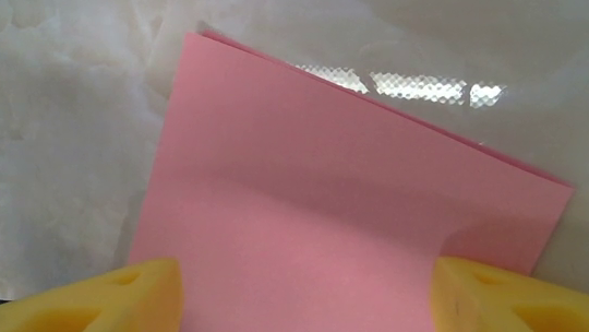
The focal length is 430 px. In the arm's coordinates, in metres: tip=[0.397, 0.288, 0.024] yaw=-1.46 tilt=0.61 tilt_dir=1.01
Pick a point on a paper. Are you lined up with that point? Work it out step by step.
Paper: at (308, 203)
Going straight down, the gripper lands at: (335, 254)
Error right in the image ≈ -0.007 m
Error up in the image ≈ 0.012 m
Image right, in the arm's axes = (cos(yaw), sin(yaw)) = (cos(-1.46), sin(-1.46)) = (0.111, -0.994)
Image up, in the arm's axes = (-sin(yaw), cos(yaw)) = (0.994, 0.111)
Move = error right × image right + error up × image up = -0.007 × (0.111, -0.994) + 0.012 × (0.994, 0.111) = (0.011, 0.008) m
Goal = tip + move = (0.397, 0.288) + (0.011, 0.008) = (0.408, 0.296) m
Length of the move = √(0.011² + 0.008²) = 0.014 m
Lined up (within 0.02 m)? 0.014 < 0.02, so yes
